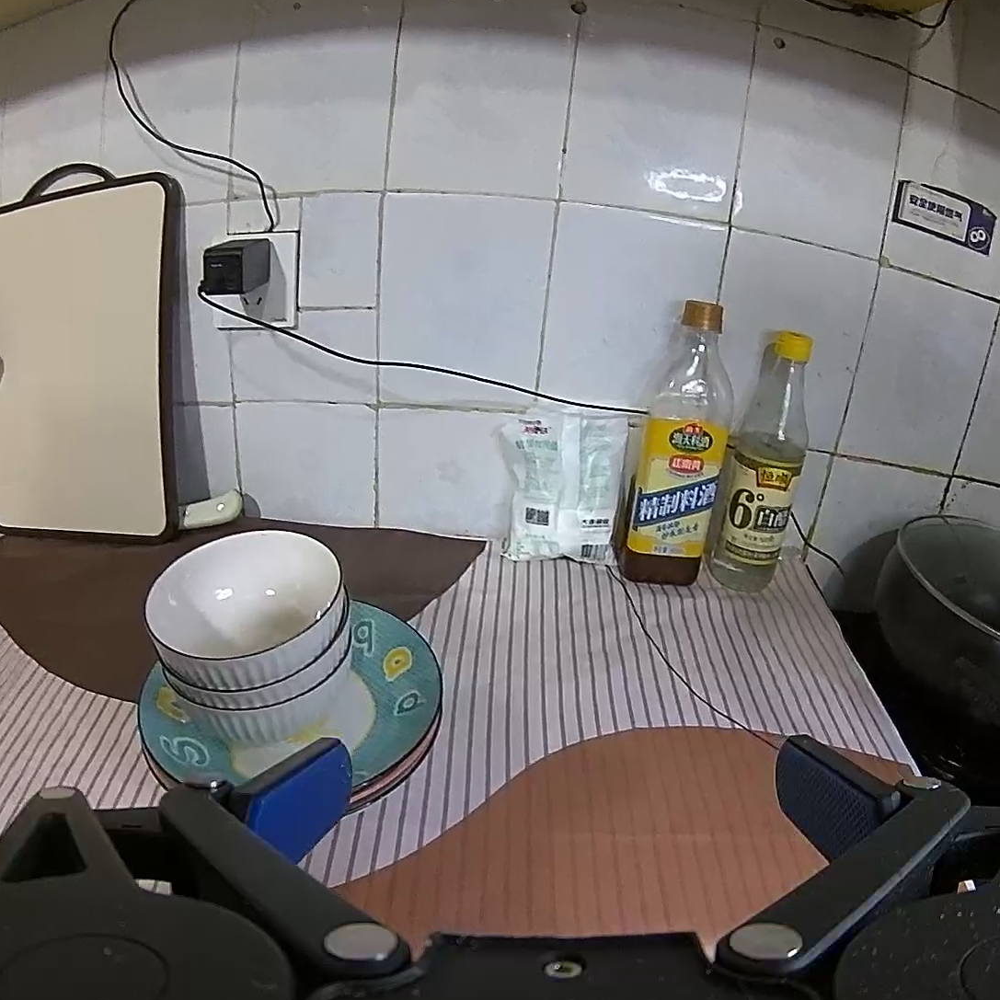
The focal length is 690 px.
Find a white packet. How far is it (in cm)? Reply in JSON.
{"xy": [565, 456], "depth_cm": 62.4}
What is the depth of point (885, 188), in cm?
50.4
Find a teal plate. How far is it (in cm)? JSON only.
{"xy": [386, 722], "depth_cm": 42.0}
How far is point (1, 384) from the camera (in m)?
0.52
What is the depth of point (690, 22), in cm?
42.7
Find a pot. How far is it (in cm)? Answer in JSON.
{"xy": [984, 614], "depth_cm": 47.1}
